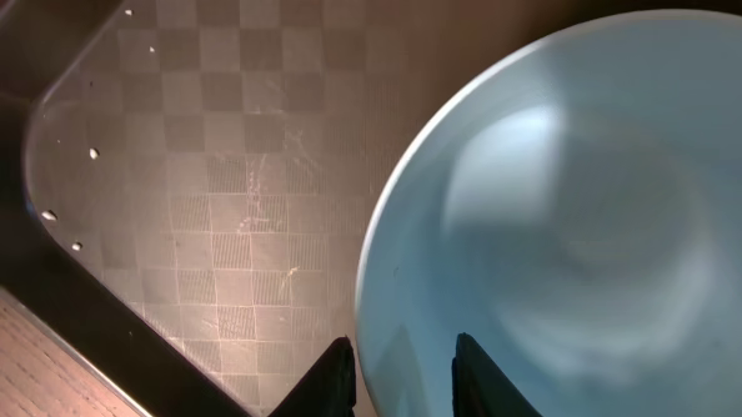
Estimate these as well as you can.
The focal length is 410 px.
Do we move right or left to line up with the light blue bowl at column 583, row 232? Right
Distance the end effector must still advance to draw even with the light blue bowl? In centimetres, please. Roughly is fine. Approx. 4 centimetres
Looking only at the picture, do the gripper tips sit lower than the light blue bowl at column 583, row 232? Yes
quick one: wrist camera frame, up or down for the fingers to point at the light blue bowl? Up
